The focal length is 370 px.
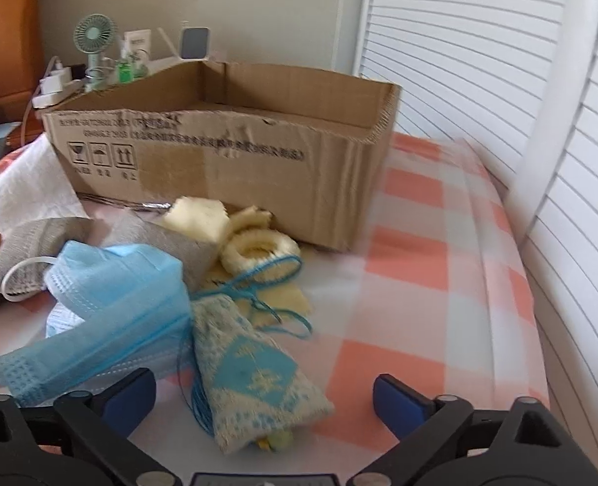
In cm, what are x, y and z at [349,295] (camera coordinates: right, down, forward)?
(2.9, 2.9, 20.6)

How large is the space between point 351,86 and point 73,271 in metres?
0.352

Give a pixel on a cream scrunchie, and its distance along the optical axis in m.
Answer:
(260, 248), 0.227 m

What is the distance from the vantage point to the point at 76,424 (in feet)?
0.224

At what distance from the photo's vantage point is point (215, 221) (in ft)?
0.675

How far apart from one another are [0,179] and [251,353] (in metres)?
0.265

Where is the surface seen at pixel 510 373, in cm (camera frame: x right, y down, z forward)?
(11.8, 6.7, 16.8)

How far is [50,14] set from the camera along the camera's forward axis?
2.321 ft

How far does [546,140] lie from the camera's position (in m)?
0.287

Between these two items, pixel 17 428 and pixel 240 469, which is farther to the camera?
pixel 240 469

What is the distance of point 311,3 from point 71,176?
0.877m

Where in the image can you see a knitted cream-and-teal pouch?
(258,376)

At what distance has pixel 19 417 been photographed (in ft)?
0.212

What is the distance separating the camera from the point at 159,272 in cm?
13.9

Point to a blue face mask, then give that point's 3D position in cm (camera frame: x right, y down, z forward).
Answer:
[120, 297], at (-7.0, 2.0, 13.1)

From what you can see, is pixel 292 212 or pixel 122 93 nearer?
pixel 292 212

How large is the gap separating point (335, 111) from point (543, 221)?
0.256 meters

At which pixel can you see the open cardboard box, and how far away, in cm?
[228,149], 20.7 cm

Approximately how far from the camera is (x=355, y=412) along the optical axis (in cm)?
14.6

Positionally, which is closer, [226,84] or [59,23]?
[226,84]

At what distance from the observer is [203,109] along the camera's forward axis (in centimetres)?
42.2
